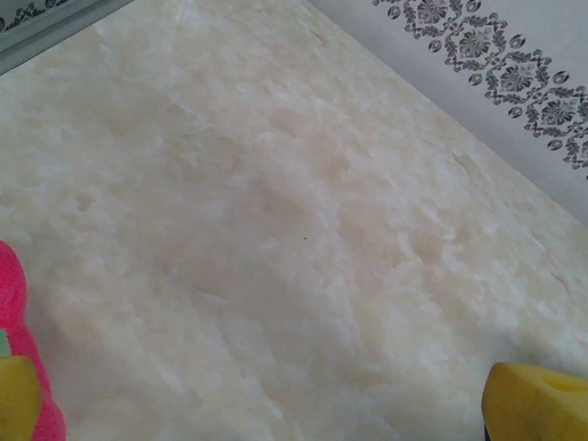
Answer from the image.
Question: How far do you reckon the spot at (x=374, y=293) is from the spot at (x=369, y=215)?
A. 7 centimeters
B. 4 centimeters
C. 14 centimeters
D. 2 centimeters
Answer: A.

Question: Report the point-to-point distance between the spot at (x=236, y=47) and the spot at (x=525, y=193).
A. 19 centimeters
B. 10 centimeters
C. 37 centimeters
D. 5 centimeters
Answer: C.

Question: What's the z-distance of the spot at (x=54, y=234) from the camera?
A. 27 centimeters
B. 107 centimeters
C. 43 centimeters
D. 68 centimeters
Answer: A.

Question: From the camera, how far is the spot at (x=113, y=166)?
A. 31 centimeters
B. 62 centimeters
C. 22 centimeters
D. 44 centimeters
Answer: A.

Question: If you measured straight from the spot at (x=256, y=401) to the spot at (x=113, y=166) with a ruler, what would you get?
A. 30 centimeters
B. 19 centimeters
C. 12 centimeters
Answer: B.

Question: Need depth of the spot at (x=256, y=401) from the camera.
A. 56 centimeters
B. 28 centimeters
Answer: B.

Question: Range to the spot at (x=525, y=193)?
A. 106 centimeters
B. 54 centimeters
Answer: B.

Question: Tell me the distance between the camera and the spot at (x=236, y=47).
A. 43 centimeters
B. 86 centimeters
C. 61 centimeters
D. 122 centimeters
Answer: A.

